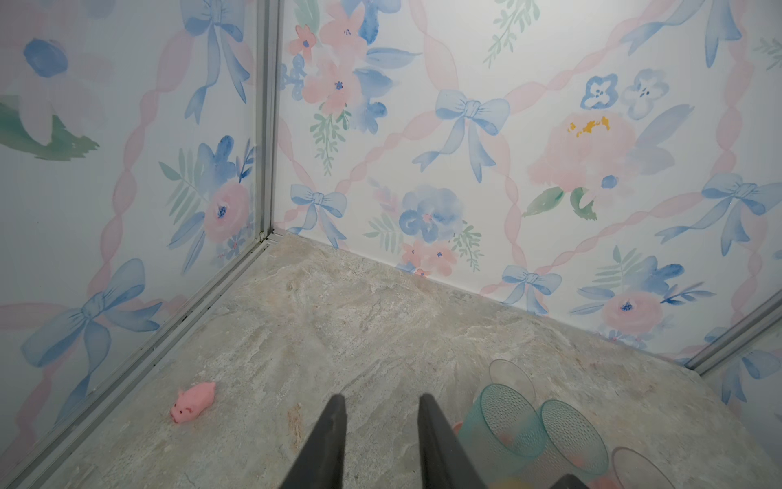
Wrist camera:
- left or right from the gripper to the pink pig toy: left
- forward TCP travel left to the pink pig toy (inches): 6.6
